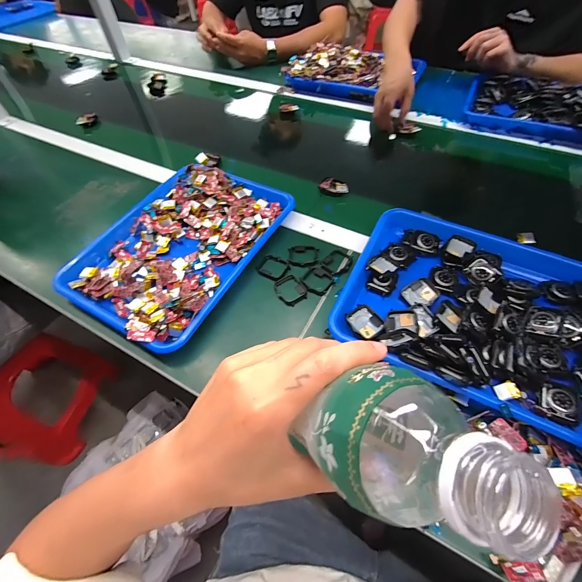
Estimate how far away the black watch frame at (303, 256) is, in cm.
48.2
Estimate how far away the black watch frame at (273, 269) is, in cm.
47.0
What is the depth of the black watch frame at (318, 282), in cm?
45.4
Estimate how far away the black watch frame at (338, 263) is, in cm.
47.1
